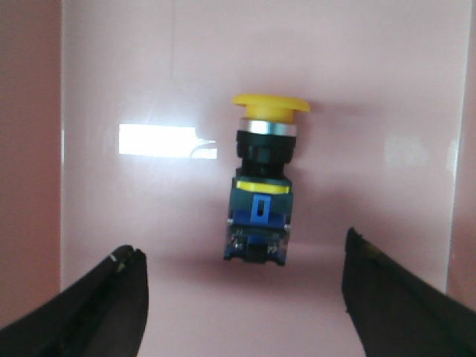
1. How far does the button sit from the gripper fingertips?
That's about 52 mm.
